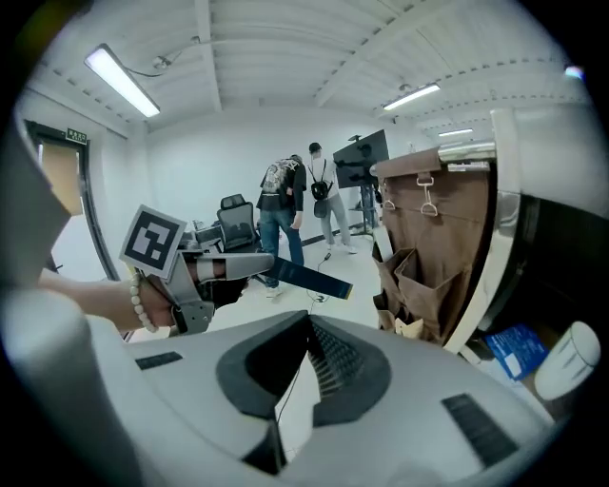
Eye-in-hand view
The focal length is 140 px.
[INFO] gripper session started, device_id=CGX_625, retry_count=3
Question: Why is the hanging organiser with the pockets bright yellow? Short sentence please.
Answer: The hanging organiser is actually brown, not yellow.

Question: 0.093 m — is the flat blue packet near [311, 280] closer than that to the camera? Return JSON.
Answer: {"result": false}

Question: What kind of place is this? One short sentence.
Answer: It's an indoor room with white walls and strip lights on the ceiling.

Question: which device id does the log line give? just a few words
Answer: Device ID CGX_625

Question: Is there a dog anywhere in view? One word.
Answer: No

